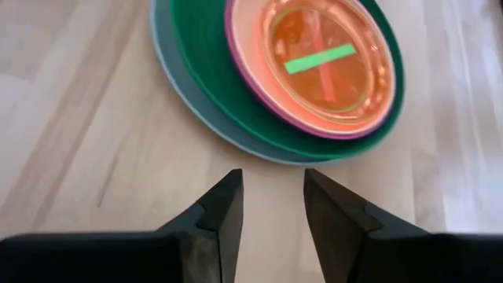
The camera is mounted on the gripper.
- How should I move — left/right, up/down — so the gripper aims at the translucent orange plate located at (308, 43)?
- Right 46 mm, up 59 mm
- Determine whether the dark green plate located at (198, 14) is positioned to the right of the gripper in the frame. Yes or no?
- No
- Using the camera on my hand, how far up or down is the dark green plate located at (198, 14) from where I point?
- Up 82 mm
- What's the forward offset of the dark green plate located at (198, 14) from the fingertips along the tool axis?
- 152 mm
